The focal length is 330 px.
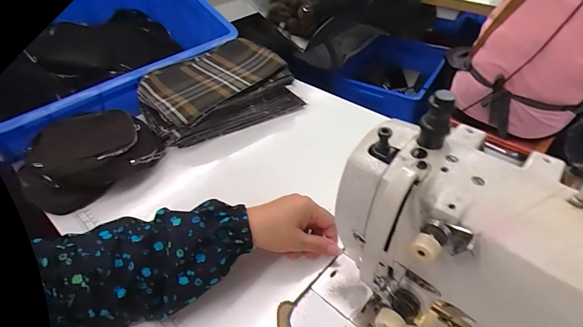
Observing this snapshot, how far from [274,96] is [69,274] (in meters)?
0.436

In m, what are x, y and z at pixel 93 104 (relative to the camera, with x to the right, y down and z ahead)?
(-0.354, -0.106, 0.595)

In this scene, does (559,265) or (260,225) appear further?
(260,225)

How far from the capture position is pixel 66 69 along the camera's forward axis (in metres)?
0.655

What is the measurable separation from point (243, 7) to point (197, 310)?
97.1cm

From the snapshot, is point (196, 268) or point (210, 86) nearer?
point (196, 268)

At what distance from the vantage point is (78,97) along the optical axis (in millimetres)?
578

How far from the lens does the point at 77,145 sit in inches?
19.40

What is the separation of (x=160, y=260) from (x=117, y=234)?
5.3 cm

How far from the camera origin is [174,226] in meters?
0.359

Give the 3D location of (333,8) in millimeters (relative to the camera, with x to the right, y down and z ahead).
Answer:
(136, -501, 1073)

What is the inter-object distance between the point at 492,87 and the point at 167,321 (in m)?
0.997

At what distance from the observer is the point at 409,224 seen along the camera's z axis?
221mm

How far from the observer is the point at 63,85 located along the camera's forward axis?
0.668 meters

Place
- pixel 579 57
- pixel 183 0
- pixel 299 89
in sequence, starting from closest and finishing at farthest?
1. pixel 299 89
2. pixel 183 0
3. pixel 579 57

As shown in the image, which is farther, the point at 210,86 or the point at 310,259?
the point at 210,86

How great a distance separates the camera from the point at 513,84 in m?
0.909

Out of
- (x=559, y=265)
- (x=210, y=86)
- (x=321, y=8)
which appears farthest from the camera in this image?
(x=321, y=8)

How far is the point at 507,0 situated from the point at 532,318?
0.990 metres

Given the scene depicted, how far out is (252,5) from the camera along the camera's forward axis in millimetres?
1094

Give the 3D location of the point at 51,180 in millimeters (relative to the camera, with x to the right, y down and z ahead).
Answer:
(-352, 25, 488)

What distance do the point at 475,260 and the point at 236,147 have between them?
458 mm

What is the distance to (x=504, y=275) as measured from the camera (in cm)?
18.6
